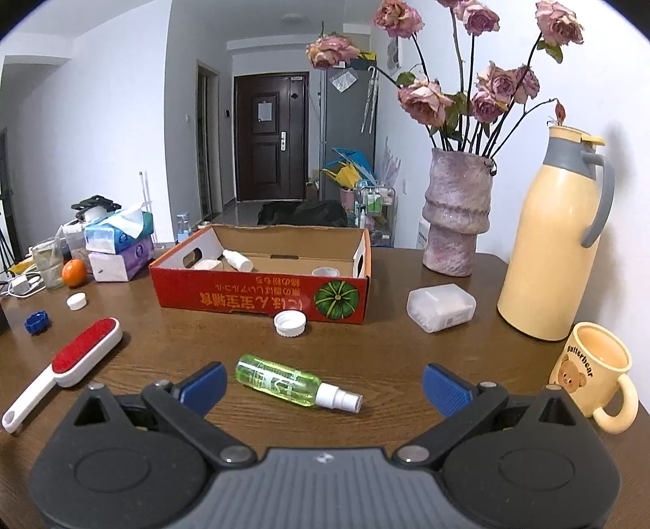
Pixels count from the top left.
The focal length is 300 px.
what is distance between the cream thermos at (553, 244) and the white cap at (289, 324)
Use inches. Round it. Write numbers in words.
Fifteen inches
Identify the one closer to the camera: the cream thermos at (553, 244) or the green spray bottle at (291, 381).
The green spray bottle
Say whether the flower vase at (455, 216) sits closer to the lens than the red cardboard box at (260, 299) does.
No
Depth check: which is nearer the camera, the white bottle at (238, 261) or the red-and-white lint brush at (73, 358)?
The red-and-white lint brush
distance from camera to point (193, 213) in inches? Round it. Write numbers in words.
One hundred twenty-seven inches
